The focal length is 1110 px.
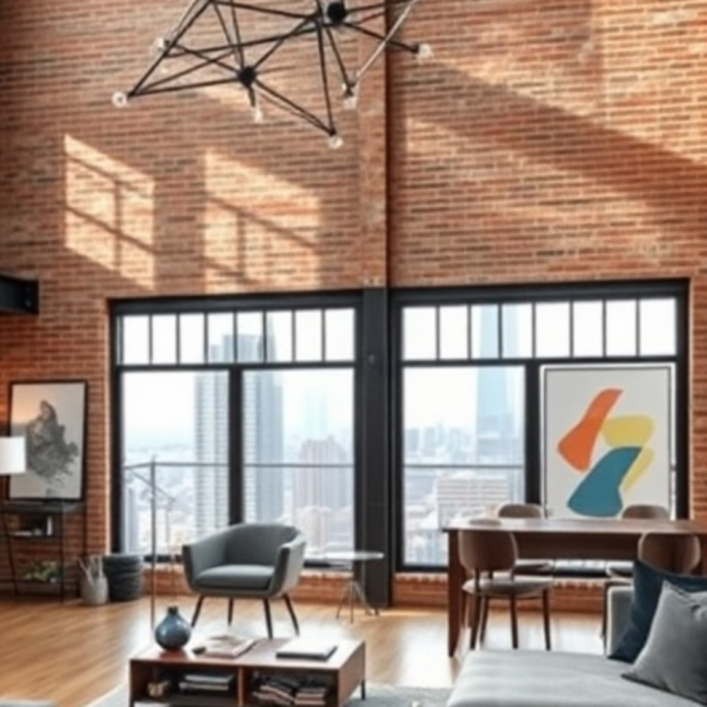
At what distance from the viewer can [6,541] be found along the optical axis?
944 centimetres

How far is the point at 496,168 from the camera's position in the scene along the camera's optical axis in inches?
347

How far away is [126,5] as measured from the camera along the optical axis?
30.8 feet

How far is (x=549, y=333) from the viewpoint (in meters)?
8.86

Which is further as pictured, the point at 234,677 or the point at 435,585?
the point at 435,585

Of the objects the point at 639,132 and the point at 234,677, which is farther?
the point at 639,132

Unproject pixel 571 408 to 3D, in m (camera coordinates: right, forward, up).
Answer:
(1.68, 8.73, -0.43)

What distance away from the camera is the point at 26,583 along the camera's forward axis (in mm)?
9377

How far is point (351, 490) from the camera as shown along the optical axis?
29.9ft

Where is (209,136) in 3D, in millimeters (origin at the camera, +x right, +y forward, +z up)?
(-1204, 9205, 1800)

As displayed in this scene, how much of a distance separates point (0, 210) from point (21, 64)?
1.28 metres

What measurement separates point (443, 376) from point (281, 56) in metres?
2.92

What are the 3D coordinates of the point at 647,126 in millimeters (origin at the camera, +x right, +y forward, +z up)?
(2227, 8617, 1731)

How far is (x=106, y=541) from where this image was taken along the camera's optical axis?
9.31 meters

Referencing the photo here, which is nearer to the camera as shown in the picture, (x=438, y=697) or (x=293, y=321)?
(x=438, y=697)

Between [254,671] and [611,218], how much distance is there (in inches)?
186

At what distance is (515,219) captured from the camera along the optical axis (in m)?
8.77

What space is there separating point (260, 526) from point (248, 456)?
4.71 feet

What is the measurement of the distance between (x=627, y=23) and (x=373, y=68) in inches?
77.2

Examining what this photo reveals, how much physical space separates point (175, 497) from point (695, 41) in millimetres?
5498

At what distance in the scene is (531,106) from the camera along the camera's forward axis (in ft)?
28.8
